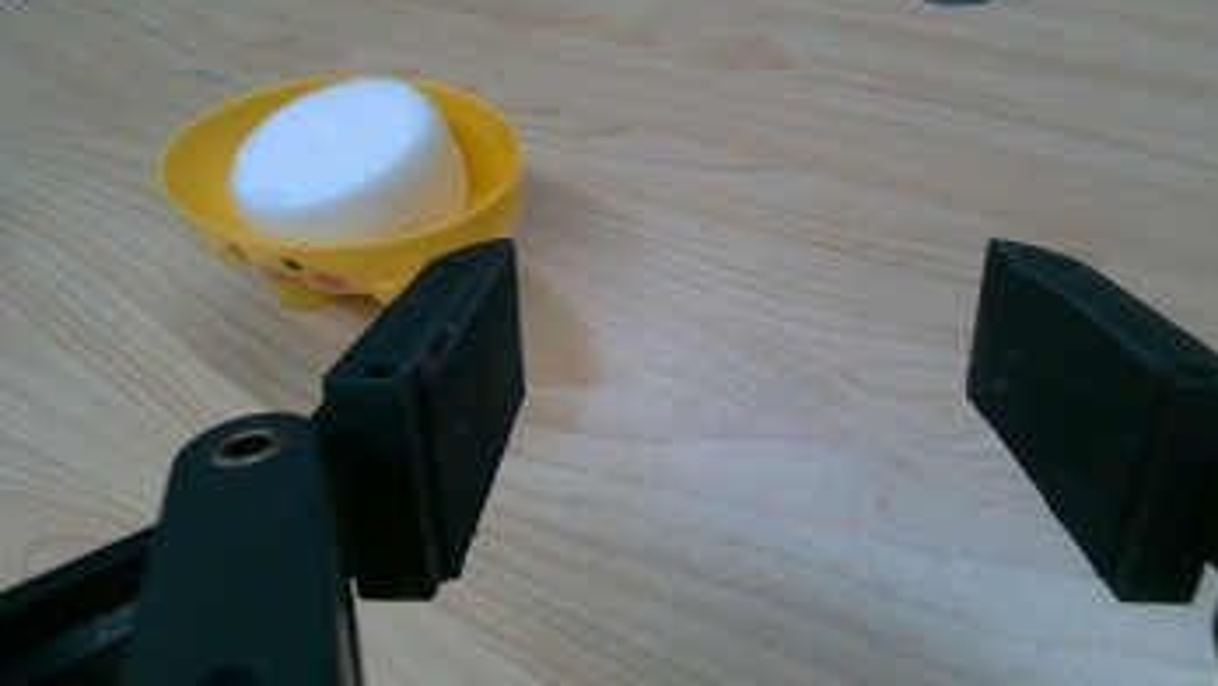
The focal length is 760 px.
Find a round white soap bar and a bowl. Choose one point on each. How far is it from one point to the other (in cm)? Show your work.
Round white soap bar: pixel (348, 169), depth ≈ 21.1 cm
Bowl: pixel (316, 274), depth ≈ 21.2 cm
Difference across the image ≈ 3.1 cm
Depth difference = 21.2 - 21.1 = 0.1 cm
Total distance = √(difference across the image² + depth difference²) = √(3.1² + 0.1²) = 3.1 cm
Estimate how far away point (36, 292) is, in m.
0.29
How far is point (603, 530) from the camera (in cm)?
19.9
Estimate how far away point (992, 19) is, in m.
0.33
